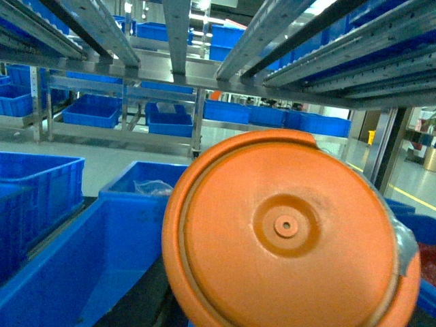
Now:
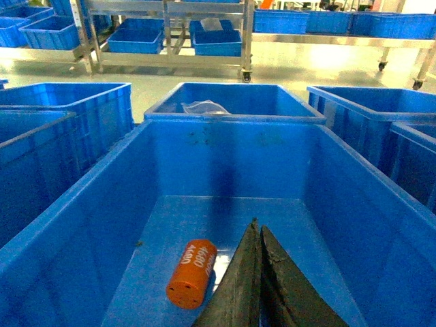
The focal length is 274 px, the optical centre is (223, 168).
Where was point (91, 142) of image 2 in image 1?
[37, 215]
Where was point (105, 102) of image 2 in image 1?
[58, 176]
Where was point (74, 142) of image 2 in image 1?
[22, 215]
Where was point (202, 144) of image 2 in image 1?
[151, 222]
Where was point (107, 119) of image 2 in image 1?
[56, 192]
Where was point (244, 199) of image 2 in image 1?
hidden
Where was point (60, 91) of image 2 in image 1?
[8, 161]
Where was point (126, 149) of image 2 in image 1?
[82, 226]
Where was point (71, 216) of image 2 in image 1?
[30, 289]
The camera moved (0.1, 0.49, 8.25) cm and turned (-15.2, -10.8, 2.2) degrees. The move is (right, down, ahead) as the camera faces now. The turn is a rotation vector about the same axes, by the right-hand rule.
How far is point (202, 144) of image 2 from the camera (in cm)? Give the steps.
Match in image 1: (151, 222)
Lens distortion: small
Corrected for the turn = (151, 222) rotated by (15.2, 10.8, -2.2) degrees = (206, 150)
Disparity in y = 150 - 144 = 6 px, too small to triangulate
Estimated depth ≈ 50.7 cm
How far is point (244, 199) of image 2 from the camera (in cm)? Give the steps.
Match in image 1: hidden, so can't triangulate
Estimated depth ≈ 54.1 cm
